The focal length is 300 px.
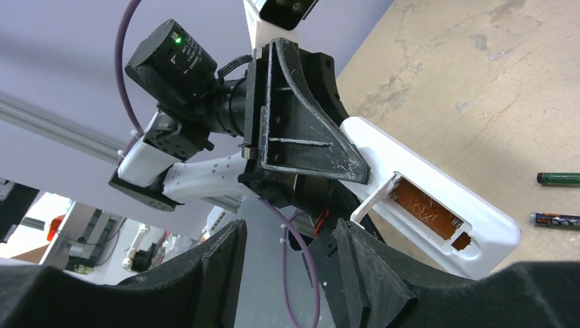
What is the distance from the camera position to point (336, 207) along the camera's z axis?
0.46m

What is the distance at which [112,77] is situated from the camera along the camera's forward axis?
589 millimetres

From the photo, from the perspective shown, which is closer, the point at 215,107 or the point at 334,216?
the point at 215,107

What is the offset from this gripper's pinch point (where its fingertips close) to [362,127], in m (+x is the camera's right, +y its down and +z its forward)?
(0.049, -0.055, 0.061)

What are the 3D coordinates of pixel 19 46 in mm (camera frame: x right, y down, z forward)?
(-500, -220, 533)

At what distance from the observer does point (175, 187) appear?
509mm

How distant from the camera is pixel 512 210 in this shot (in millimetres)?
266

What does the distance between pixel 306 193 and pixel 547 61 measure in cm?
31.9

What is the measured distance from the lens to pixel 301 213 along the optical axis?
53.3 cm

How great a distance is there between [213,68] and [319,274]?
1.016 feet

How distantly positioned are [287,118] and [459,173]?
21.2 cm

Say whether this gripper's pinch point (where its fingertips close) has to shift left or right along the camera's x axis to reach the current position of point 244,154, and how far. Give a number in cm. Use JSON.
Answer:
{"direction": "left", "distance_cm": 3.9}

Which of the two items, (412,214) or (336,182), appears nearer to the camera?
(412,214)

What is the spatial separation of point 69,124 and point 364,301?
2.400 feet

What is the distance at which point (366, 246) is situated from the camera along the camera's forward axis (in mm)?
100

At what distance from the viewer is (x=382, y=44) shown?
0.56 meters

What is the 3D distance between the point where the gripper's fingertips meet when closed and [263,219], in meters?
0.51

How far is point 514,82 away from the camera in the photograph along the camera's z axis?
0.32 meters

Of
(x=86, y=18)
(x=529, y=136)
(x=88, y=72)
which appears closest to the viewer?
(x=529, y=136)

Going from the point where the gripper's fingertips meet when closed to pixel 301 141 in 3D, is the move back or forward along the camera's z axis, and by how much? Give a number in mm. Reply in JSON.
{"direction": "forward", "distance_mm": 74}

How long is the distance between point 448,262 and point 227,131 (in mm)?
218

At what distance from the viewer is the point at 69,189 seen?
28.18 inches

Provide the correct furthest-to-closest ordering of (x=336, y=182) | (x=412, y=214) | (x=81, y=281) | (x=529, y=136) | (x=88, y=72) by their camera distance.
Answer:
(x=88, y=72) > (x=336, y=182) > (x=529, y=136) > (x=412, y=214) > (x=81, y=281)

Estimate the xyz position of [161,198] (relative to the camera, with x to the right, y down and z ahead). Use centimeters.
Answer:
(-23.8, 5.4, 52.7)

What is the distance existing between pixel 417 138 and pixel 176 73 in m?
0.30

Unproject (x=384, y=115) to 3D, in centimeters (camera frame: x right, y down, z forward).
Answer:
(14.1, -8.3, 47.1)

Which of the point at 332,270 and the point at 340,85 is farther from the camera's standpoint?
the point at 340,85
